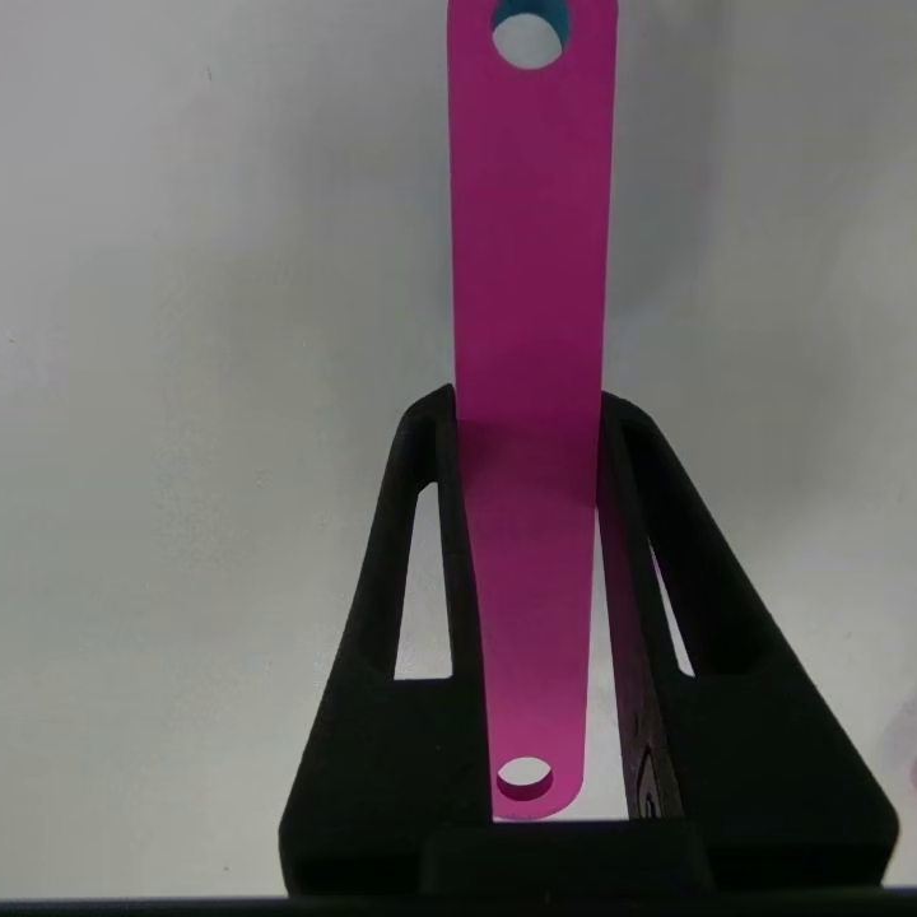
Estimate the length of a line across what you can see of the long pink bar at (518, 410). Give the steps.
True span ~ 2.0 cm
Edges: (456, 410), (600, 410)
Span in the image = 600 - 456 = 144 px
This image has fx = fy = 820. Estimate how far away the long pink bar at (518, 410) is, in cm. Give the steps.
Distance = focal length * true span / span in the image = 820 * 2.0 / 144 = 11.4 cm
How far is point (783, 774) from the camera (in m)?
0.070
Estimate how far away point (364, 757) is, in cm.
7.3
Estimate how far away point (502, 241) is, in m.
0.106
